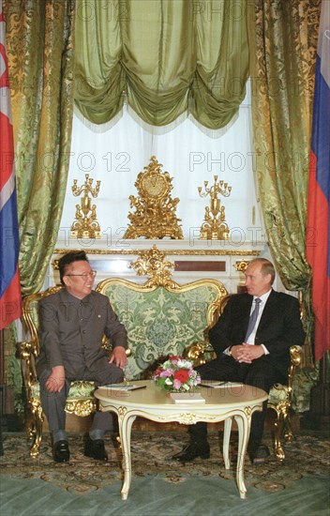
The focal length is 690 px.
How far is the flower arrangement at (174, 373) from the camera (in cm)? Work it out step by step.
Edge pixels: (152, 377), (200, 377)
Real size ≈ 24.7 cm
Size in pixels = 200 − 152 = 48 px
Distance = focal length × real size ÷ size in pixels = 690 × 24.7 ÷ 48 = 355.1 cm
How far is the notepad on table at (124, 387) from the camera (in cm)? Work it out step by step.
Edge pixels: (97, 388), (146, 387)
Real size ≈ 26.7 cm
Size in pixels = √((146 − 97)² + (388 − 387)²) = 49 px
Distance = focal length × real size ÷ size in pixels = 690 × 26.7 ÷ 49 = 376.0 cm
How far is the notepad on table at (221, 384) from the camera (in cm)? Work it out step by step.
Edge pixels: (199, 384), (242, 385)
Real size ≈ 24.5 cm
Size in pixels = √((242 − 199)² + (385 − 384)²) = 43 px
Distance = focal length × real size ÷ size in pixels = 690 × 24.5 ÷ 43 = 393.1 cm
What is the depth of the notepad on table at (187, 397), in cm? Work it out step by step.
Edge pixels: (171, 398), (204, 398)
Real size ≈ 16.5 cm
Size in pixels = 204 − 171 = 33 px
Distance = focal length × real size ÷ size in pixels = 690 × 16.5 ÷ 33 = 345.0 cm
